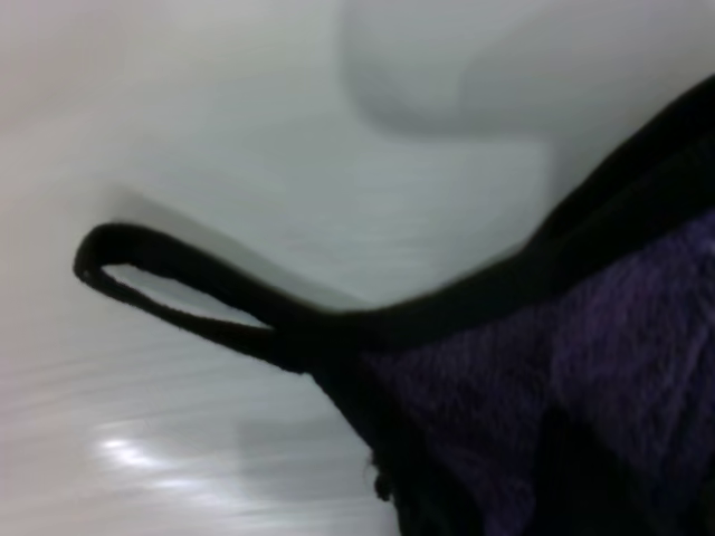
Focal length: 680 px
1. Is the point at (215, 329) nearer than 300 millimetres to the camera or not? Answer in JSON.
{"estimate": true}
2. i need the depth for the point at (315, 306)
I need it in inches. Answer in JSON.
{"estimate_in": 4.9}
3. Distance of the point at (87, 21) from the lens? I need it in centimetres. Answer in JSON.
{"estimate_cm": 11.7}
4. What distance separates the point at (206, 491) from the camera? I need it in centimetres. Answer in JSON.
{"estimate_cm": 13.3}
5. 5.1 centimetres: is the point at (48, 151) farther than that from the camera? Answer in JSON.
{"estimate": true}
